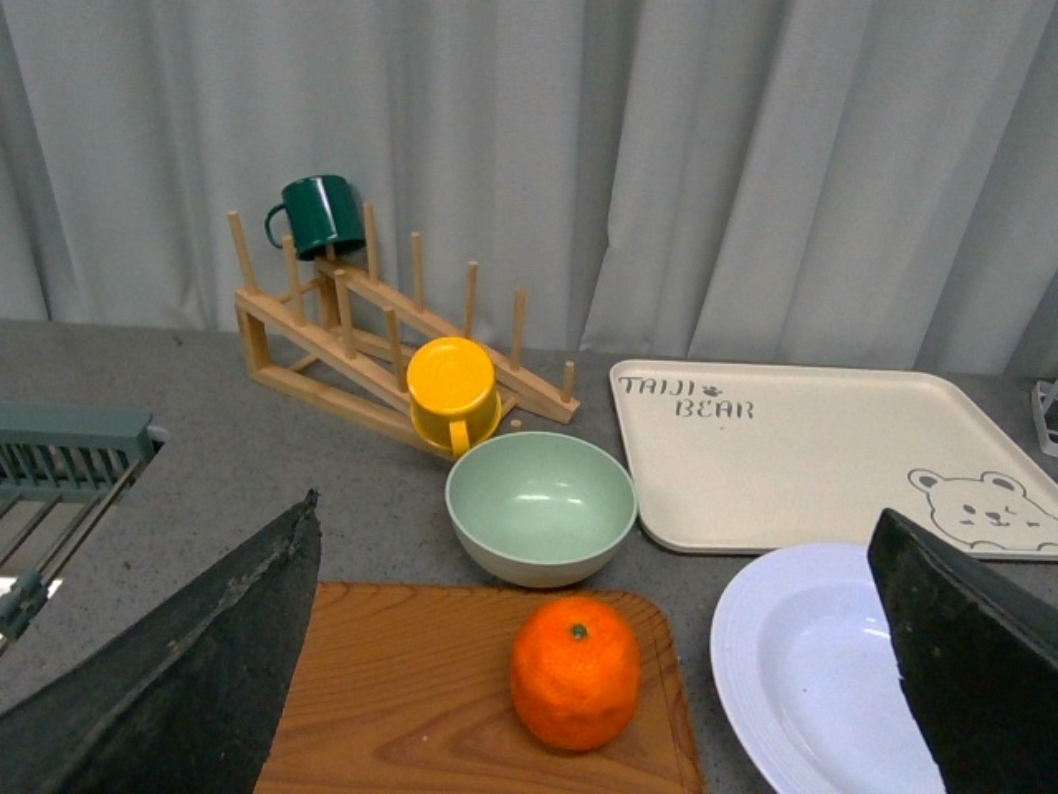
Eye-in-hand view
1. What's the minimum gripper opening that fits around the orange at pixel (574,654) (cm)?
Best guess: 6.7 cm.
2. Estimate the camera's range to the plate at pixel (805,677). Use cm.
The plate at pixel (805,677) sits about 41.4 cm away.
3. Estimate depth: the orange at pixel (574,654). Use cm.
Depth: 33.4 cm.
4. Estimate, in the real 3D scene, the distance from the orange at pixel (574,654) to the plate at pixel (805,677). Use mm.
roughly 177 mm
